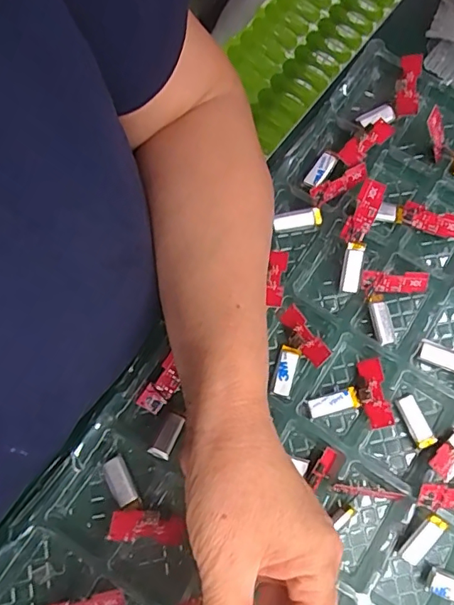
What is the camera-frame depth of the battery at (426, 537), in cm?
29.3
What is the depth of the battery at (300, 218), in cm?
34.3
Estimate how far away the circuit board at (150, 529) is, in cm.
29.3
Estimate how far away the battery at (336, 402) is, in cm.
31.8
